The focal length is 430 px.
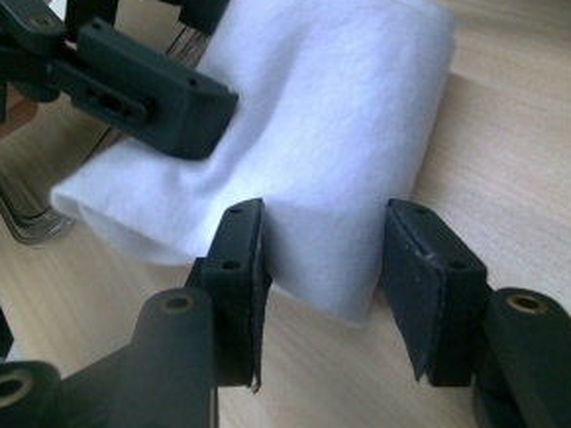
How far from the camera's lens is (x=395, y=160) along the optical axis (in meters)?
0.099

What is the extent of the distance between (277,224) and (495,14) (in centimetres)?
10.3

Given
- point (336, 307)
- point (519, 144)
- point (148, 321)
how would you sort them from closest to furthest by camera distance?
point (148, 321)
point (336, 307)
point (519, 144)

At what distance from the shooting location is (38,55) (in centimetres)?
10.2

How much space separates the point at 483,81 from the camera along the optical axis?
0.423 feet

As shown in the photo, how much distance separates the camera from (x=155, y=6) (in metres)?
0.228

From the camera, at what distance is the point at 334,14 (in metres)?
0.099

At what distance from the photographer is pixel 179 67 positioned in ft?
0.350

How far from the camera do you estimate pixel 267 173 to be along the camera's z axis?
117 millimetres

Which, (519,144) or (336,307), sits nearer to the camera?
(336,307)

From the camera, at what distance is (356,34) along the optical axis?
0.318 feet

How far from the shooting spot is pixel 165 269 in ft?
0.533

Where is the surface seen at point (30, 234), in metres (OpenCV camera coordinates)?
(-0.121, 0.010, 0.202)

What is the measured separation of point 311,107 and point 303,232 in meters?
0.042

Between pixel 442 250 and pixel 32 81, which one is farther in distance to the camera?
pixel 32 81

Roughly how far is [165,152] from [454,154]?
8.3 cm

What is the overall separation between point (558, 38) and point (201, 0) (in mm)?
120

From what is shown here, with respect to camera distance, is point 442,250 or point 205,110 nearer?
point 442,250

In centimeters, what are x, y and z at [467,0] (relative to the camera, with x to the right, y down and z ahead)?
(6.2, -7.2, 14.1)

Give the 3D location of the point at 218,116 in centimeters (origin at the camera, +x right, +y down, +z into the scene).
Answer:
(-1.7, -2.5, 10.9)

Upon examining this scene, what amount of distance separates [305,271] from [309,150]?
1.45 inches

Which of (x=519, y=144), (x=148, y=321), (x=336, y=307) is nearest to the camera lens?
(x=148, y=321)

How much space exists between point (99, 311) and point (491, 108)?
16.0cm
